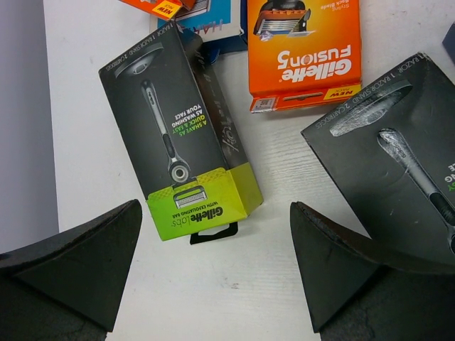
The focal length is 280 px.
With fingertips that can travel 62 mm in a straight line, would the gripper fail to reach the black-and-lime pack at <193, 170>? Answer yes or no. Yes
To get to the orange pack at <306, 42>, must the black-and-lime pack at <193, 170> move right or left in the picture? Right
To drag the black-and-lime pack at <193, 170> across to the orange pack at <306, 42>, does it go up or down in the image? Up
